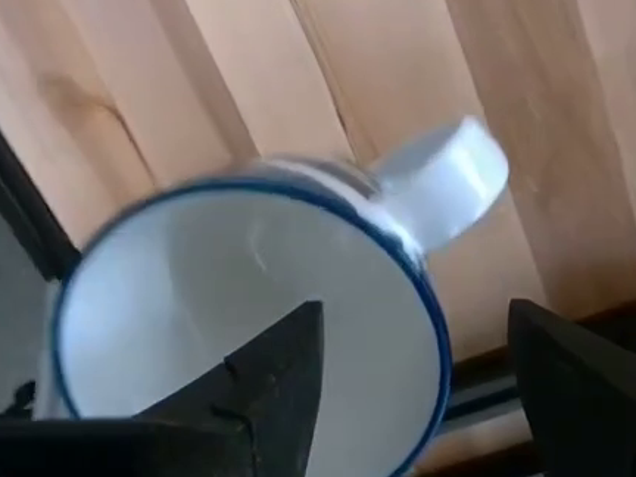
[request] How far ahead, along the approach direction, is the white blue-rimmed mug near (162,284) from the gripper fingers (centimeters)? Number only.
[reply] 1.0
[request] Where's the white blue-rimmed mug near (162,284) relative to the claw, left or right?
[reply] left
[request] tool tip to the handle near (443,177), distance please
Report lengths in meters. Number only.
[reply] 0.033
